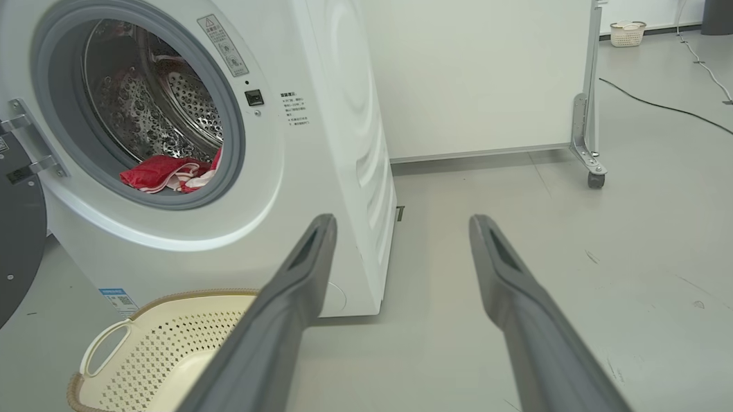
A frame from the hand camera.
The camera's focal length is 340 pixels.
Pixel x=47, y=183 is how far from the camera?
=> 0.588 metres.
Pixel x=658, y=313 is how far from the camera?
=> 0.569 metres.
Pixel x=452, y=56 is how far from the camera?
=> 0.932 metres.
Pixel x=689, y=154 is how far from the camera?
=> 0.965 metres.
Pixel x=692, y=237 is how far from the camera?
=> 0.692 metres.
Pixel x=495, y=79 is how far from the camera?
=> 0.949 metres.
